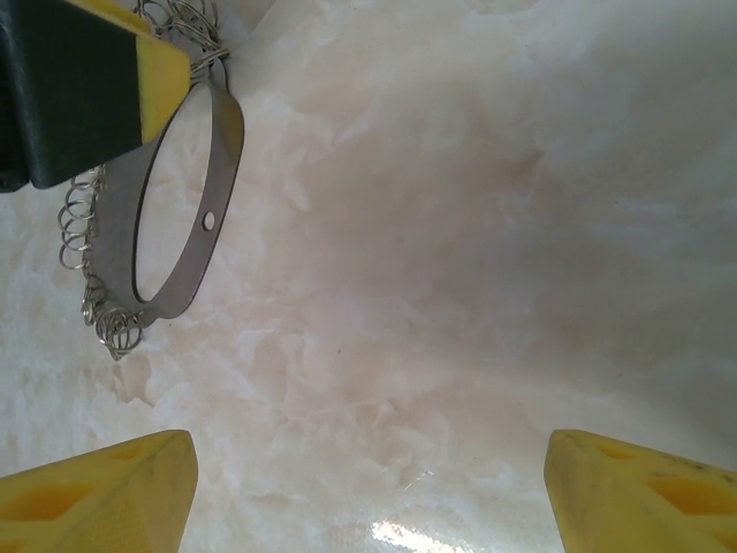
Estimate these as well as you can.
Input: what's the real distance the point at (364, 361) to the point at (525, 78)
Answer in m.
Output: I'd say 0.100 metres.
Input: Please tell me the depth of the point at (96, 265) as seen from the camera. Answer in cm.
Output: The depth is 26.5 centimetres.
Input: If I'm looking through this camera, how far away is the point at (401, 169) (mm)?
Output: Looks like 151 millimetres.
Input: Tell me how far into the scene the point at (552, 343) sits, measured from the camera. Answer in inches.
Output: That's 4.7 inches.
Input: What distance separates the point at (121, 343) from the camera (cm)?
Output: Close to 24.5 centimetres.
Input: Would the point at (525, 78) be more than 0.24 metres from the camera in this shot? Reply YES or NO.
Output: NO
